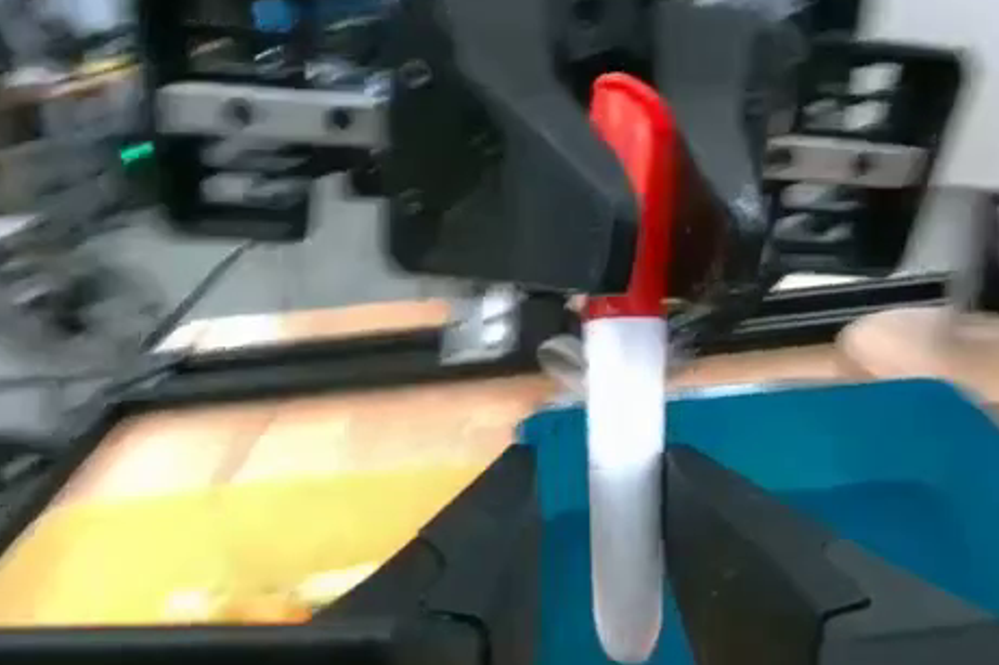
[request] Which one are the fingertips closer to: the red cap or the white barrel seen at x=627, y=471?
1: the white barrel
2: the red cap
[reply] 1
